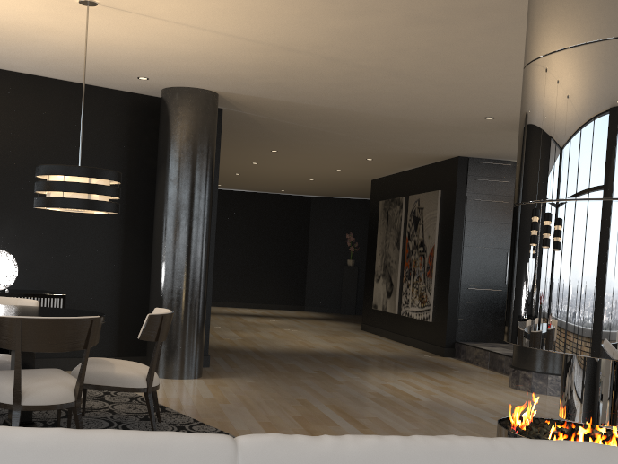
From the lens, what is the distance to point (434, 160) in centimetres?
1151

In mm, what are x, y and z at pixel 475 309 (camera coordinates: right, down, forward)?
(2276, 1062, 10942)

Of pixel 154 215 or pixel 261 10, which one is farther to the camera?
pixel 154 215

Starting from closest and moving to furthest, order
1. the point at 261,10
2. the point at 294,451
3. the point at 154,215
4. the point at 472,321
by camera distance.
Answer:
the point at 294,451, the point at 261,10, the point at 154,215, the point at 472,321

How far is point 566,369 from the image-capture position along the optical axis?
3282 mm

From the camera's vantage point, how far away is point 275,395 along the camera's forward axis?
6.85 metres

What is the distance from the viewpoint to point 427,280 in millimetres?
11556

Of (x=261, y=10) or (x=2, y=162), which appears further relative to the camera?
(x=2, y=162)

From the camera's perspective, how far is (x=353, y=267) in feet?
60.8

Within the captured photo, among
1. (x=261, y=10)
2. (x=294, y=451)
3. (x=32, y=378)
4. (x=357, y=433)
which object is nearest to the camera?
(x=294, y=451)

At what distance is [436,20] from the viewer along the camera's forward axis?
5103 mm

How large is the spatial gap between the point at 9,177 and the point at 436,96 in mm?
3924

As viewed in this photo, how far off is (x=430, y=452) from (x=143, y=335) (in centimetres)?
335

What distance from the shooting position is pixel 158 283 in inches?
292

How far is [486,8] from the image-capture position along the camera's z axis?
4.84 metres

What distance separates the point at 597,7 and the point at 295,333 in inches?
401

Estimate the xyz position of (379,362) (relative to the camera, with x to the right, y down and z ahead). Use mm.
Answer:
(876, 1612, 9783)

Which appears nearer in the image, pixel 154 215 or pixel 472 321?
pixel 154 215

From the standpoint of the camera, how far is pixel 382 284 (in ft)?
44.1

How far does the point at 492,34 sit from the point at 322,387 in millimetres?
3645

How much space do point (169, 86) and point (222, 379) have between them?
2.82m

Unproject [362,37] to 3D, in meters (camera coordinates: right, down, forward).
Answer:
(0.36, -1.32, 5.55)

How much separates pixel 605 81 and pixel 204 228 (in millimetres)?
4943
